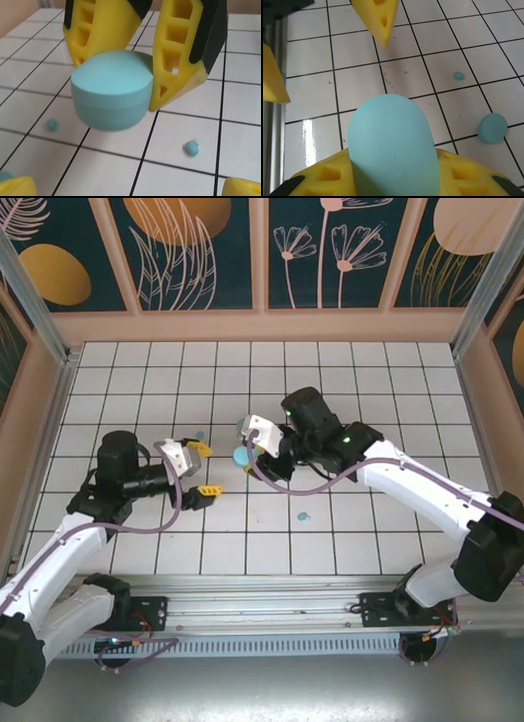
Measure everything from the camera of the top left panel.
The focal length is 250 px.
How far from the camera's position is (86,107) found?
4.43 inches

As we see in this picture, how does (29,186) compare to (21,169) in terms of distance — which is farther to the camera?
(21,169)

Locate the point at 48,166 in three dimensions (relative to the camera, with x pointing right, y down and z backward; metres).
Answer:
(-0.120, 0.099, -0.354)

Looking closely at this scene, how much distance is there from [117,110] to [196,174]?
9.82 inches

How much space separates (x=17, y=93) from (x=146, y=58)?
429mm

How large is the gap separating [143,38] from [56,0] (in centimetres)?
43.4

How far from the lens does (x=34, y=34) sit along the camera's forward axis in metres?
0.681

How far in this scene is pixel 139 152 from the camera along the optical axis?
0.356 meters

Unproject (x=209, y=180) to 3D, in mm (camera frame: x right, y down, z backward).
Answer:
(101, 105, -314)

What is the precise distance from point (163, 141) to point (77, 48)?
0.834ft

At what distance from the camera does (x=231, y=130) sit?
0.369 meters

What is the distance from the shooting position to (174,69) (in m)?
0.125

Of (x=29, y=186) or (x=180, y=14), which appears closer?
(x=29, y=186)

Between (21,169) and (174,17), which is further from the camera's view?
(21,169)

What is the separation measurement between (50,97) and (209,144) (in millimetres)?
300

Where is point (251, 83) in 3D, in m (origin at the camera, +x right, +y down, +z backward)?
(0.217, -0.025, -0.441)

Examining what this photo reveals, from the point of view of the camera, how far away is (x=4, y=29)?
0.717 metres

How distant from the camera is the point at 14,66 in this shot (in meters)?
0.570

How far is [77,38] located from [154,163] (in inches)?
9.53

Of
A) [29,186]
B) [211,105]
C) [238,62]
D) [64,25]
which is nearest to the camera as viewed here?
[29,186]

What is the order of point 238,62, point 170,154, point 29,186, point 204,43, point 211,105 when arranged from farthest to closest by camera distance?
1. point 238,62
2. point 211,105
3. point 170,154
4. point 204,43
5. point 29,186

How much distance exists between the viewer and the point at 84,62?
0.439ft

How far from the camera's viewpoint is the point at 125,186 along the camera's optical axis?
31.9 centimetres
